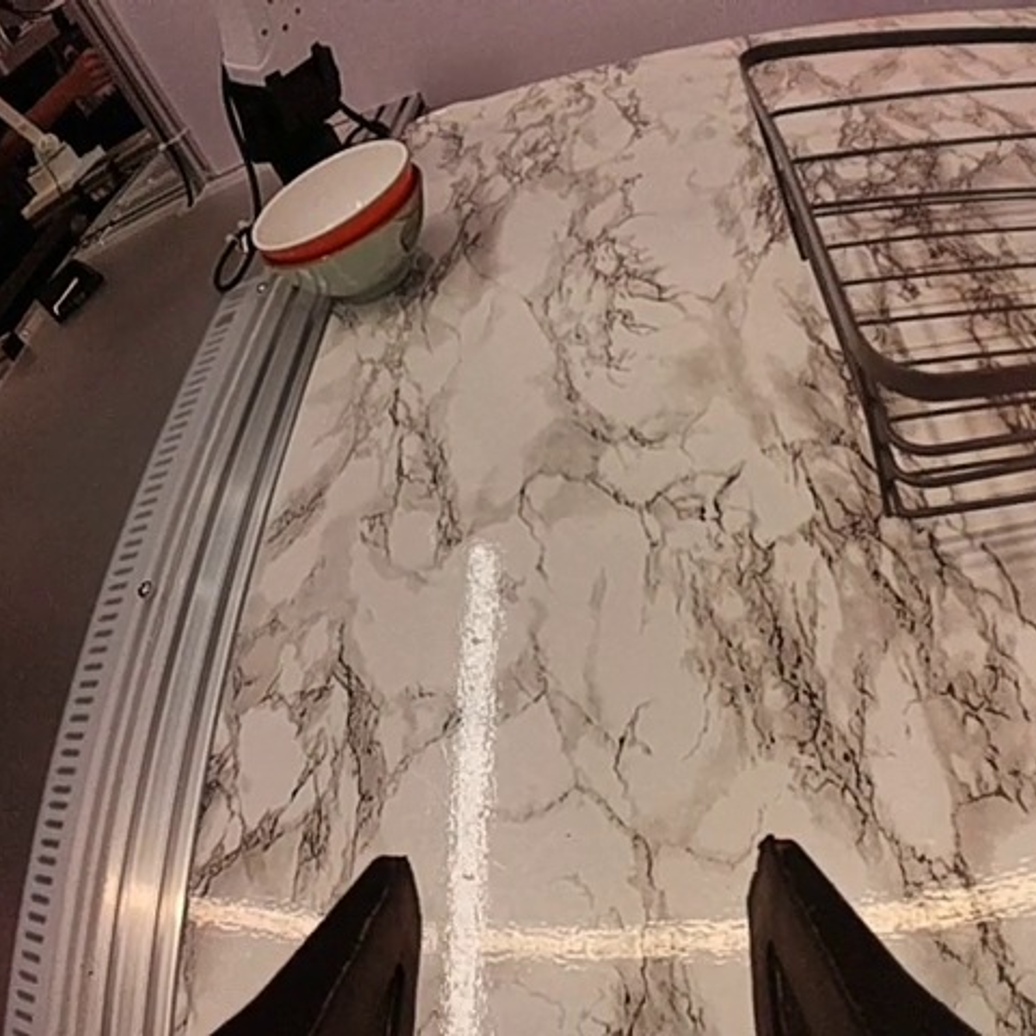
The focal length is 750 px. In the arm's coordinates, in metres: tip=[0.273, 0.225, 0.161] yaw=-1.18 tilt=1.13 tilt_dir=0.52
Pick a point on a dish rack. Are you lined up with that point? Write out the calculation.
Dish rack: pixel (1000, 415)
Where the gripper would land if it went straight down: (699, 945)
Offset right in the image ≈ 0.157 m
Offset up in the image ≈ 0.193 m
Image right, in the arm's axes = (cos(yaw), sin(yaw)) = (cos(-1.18), sin(-1.18)) = (0.381, -0.925)
Image up, in the arm's axes = (-sin(yaw), cos(yaw)) = (0.925, 0.381)
Move = offset right × image right + offset up × image up = 0.157 × (0.381, -0.925) + 0.193 × (0.925, 0.381) = (0.238, -0.072) m
Goal = tip + move = (0.273, 0.225) + (0.238, -0.072) = (0.511, 0.153) m
Length of the move = √(0.238² + (-0.072)²) = 0.249 m
Lined up (within 0.02 m)? 0.249 ≥ 0.02, so no
